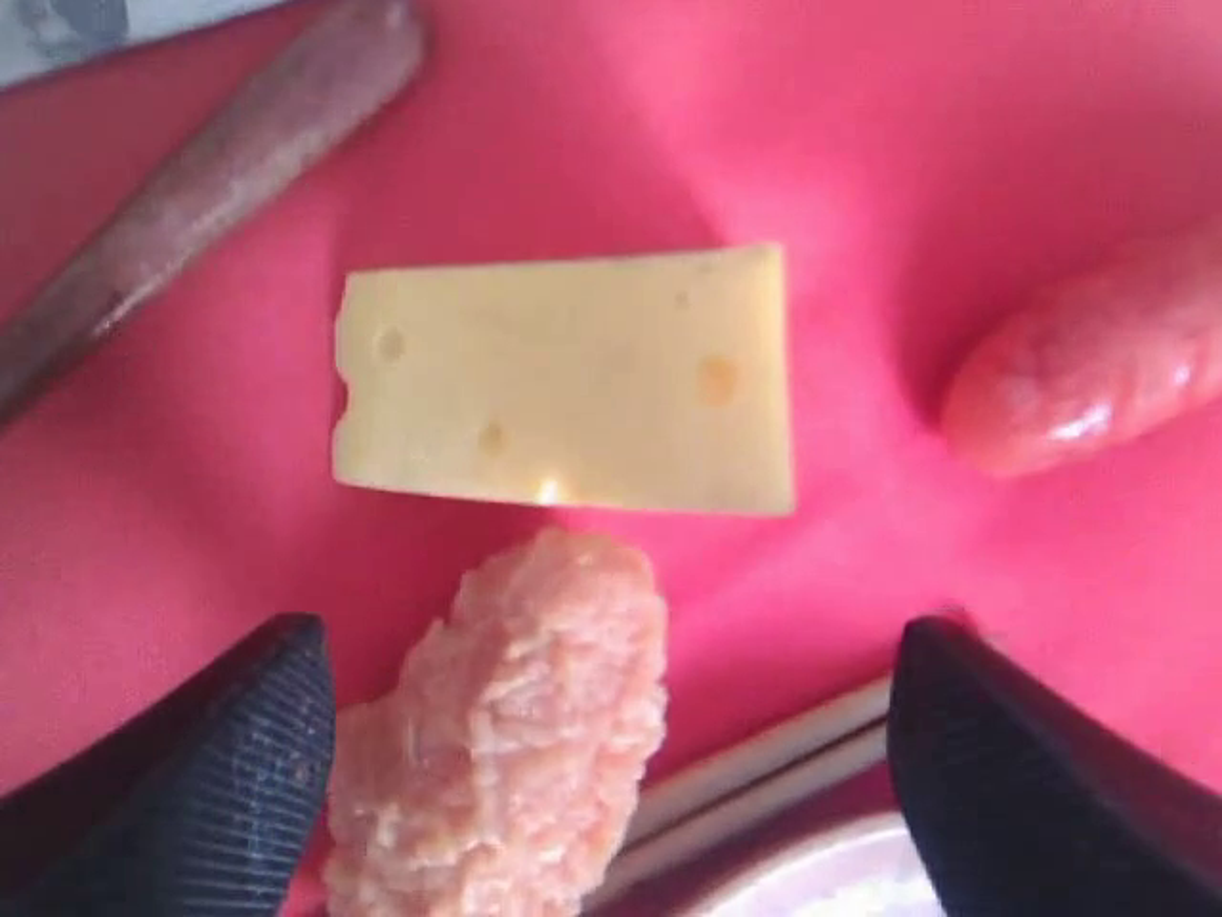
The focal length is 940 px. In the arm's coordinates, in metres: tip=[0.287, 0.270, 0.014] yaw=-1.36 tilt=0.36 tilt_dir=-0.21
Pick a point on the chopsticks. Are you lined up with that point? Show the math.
Chopsticks: pixel (764, 774)
Spot straight below the gripper: (609, 668)
Offset right in the picture ~ 0.028 m
Offset up in the picture ~ -0.022 m
Picture right, in the arm's axes = (cos(yaw), sin(yaw)) = (cos(-1.36), sin(-1.36)) = (0.209, -0.978)
Picture up, in the arm's axes = (-sin(yaw), cos(yaw)) = (0.978, 0.209)
Move = offset right * picture right + offset up * picture up = 0.028 * (0.209, -0.978) + (-0.022) * (0.978, 0.209) = (-0.016, -0.032) m
Goal = tip + move = (0.287, 0.270) + (-0.016, -0.032) = (0.271, 0.238) m
Distance to move = sqrt((-0.016)**2 + (-0.032)**2) = 0.036 m
Lined up (within 0.02 m)? 0.036 >= 0.02, so no
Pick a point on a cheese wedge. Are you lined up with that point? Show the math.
Cheese wedge: pixel (564, 383)
Spot straight below the gripper: (609, 668)
Offset right in the picture ~ -0.008 m
Offset up in the picture ~ 0.039 m
Picture right, in the arm's axes = (cos(yaw), sin(yaw)) = (cos(-1.36), sin(-1.36)) = (0.209, -0.978)
Picture up, in the arm's axes = (-sin(yaw), cos(yaw)) = (0.978, 0.209)
Move = offset right * picture right + offset up * picture up = -0.008 * (0.209, -0.978) + 0.039 * (0.978, 0.209) = (0.036, 0.016) m
Goal = tip + move = (0.287, 0.270) + (0.036, 0.016) = (0.323, 0.286) m
Distance to move = sqrt(0.036**2 + 0.016**2) = 0.039 m
Lined up (within 0.02 m)? 0.039 >= 0.02, so no
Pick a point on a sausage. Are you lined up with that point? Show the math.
Sausage: pixel (1089, 373)
Spot straight below the gripper: (609, 668)
Offset right in the picture ~ 0.072 m
Offset up in the picture ~ 0.042 m
Picture right, in the arm's axes = (cos(yaw), sin(yaw)) = (cos(-1.36), sin(-1.36)) = (0.209, -0.978)
Picture up, in the arm's axes = (-sin(yaw), cos(yaw)) = (0.978, 0.209)
Move = offset right * picture right + offset up * picture up = 0.072 * (0.209, -0.978) + 0.042 * (0.978, 0.209) = (0.056, -0.062) m
Goal = tip + move = (0.287, 0.270) + (0.056, -0.062) = (0.343, 0.208) m
Distance to move = sqrt(0.056**2 + (-0.062)**2) = 0.084 m
Lined up (within 0.02 m)? 0.084 >= 0.02, so no
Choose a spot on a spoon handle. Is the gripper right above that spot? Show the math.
Spoon handle: pixel (212, 172)
Spot straight below the gripper: (609, 668)
Offset right in the picture ~ -0.055 m
Offset up in the picture ~ 0.067 m
Picture right, in the arm's axes = (cos(yaw), sin(yaw)) = (cos(-1.36), sin(-1.36)) = (0.209, -0.978)
Picture up, in the arm's axes = (-sin(yaw), cos(yaw)) = (0.978, 0.209)
Move = offset right * picture right + offset up * picture up = -0.055 * (0.209, -0.978) + 0.067 * (0.978, 0.209) = (0.054, 0.068) m
Goal = tip + move = (0.287, 0.270) + (0.054, 0.068) = (0.341, 0.338) m
Distance to move = sqrt(0.054**2 + 0.068**2) = 0.087 m
Lined up (within 0.02 m)? 0.087 >= 0.02, so no
